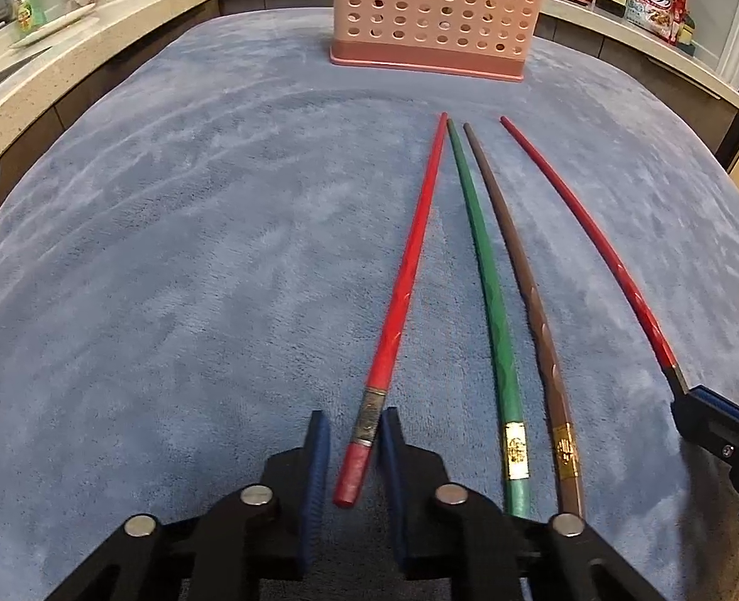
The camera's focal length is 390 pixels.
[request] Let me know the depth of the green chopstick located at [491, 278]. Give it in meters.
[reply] 0.158 meters.
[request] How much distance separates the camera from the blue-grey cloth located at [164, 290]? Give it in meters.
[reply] 0.144 meters.
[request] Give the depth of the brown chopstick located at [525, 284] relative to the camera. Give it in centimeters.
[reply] 15.7 centimeters.
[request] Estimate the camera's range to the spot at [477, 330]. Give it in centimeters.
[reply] 14.5 centimeters.
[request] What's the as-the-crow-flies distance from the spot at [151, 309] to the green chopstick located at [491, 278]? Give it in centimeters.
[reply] 14.1 centimeters.
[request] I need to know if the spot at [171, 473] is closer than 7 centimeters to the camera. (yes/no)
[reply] No.
